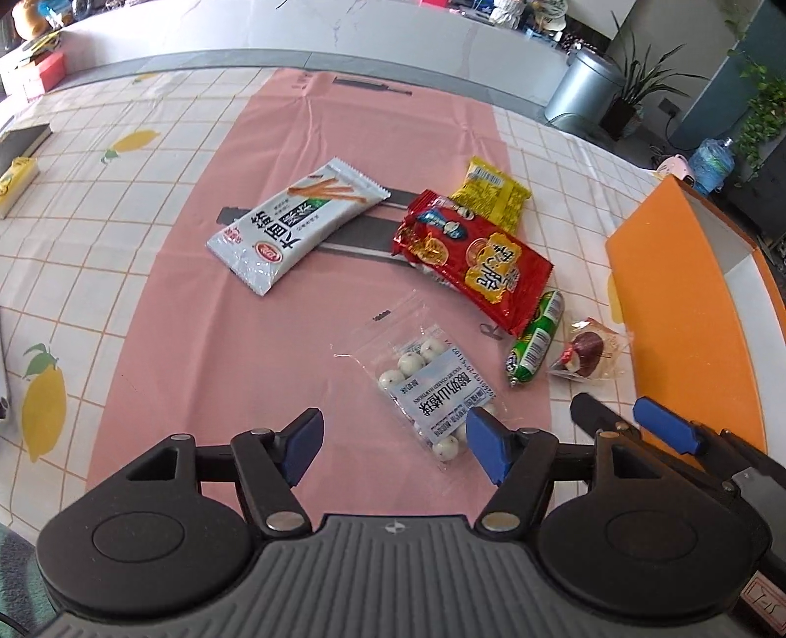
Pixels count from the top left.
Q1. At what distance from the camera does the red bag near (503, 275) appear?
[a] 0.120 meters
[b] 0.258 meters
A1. b

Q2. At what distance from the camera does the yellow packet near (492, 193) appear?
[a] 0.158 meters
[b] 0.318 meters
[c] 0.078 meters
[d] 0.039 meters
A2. b

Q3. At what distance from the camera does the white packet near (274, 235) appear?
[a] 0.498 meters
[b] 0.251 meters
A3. b

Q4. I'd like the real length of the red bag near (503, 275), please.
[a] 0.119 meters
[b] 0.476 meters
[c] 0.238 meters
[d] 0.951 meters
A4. a

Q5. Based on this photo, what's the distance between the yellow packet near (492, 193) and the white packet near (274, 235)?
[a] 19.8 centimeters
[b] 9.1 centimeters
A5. a

